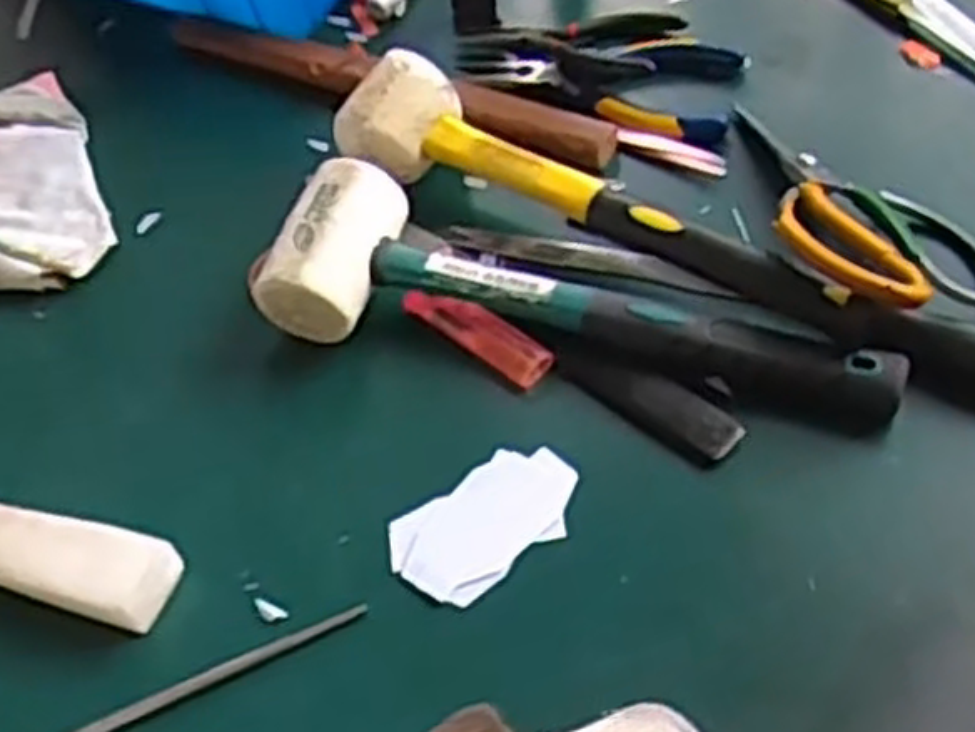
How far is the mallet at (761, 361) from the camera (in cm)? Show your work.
Endpoints: (290, 208), (890, 423)
Real size ~ 28.3 cm
Apparent size = sqrt((890 - 290)**2 + (423 - 208)**2) = 637 px
Focal length ~ 1200 px
Depth = focal length * real size / apparent size = 1200 * 28.3 / 637 = 53.3 cm
